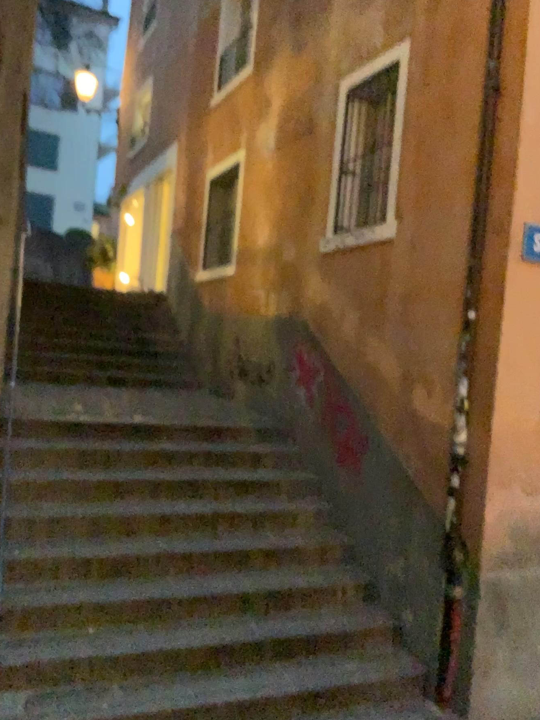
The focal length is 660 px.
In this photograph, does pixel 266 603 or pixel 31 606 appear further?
pixel 266 603

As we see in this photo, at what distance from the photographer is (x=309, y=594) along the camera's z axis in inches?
171

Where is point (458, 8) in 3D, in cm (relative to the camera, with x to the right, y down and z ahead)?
(121, -226, 418)

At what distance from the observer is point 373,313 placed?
16.0ft

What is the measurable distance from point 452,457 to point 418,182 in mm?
1870

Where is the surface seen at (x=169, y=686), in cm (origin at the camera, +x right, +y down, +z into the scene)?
(-52, 169, 345)

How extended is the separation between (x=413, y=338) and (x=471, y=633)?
6.05 feet

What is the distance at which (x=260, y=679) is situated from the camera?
3.61m

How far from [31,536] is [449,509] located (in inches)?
102

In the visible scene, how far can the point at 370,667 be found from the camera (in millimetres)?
3895

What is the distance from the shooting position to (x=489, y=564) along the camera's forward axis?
12.8 ft

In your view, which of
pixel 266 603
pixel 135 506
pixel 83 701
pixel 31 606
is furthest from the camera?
pixel 135 506

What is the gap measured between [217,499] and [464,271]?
7.78 feet

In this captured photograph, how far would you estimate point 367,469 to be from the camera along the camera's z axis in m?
4.78

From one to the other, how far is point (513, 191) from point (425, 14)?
1.59m

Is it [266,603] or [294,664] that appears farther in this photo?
[266,603]

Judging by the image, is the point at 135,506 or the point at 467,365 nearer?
the point at 467,365

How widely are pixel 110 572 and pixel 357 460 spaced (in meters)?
1.92

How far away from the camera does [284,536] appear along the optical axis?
15.5 feet

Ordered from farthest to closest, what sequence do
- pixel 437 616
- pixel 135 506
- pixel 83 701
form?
pixel 135 506 > pixel 437 616 > pixel 83 701

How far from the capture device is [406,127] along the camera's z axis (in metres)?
4.65

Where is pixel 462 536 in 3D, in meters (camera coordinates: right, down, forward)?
(1.11, 1.02, 3.82)

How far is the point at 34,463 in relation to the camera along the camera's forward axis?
4494 mm
